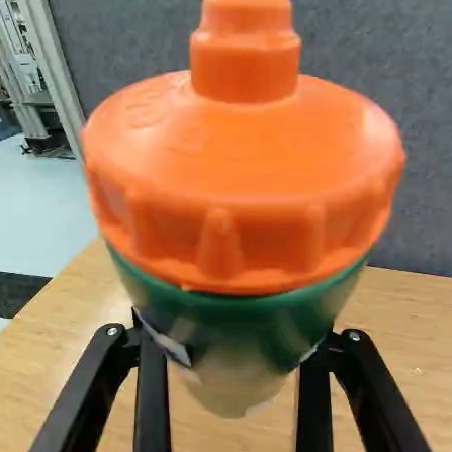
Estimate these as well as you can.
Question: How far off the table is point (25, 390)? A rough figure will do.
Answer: Approx. 0.00 m.

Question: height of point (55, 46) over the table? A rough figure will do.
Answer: Approx. 0.37 m.

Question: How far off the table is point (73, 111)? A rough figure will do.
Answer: Approx. 0.27 m.

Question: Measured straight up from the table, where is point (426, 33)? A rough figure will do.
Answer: Approx. 0.38 m.

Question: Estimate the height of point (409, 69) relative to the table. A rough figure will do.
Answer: Approx. 0.34 m.

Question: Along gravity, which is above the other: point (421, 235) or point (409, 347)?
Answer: Point (421, 235).

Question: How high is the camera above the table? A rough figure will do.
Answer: Approx. 0.37 m.

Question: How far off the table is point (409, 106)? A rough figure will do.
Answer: Approx. 0.30 m.

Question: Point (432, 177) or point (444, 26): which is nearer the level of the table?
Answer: Point (432, 177).

